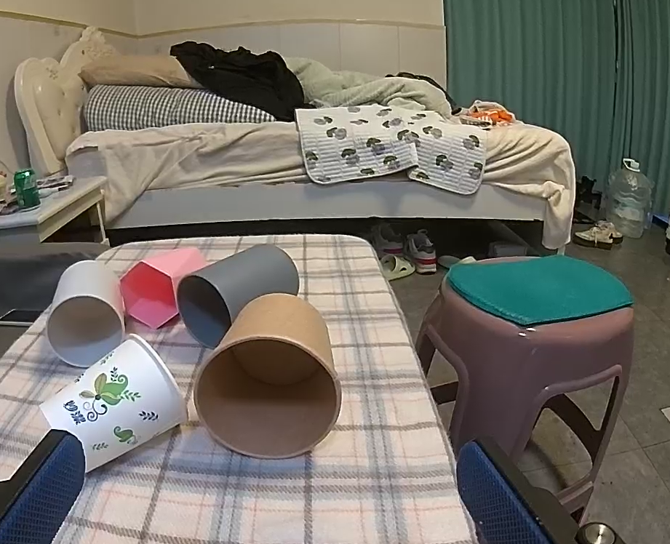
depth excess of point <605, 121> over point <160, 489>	2.82 m
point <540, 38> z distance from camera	2.79 m
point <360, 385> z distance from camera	0.34 m
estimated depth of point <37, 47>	1.40 m
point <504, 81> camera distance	2.92 m
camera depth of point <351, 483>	0.25 m
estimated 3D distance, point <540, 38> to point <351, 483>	3.54 m
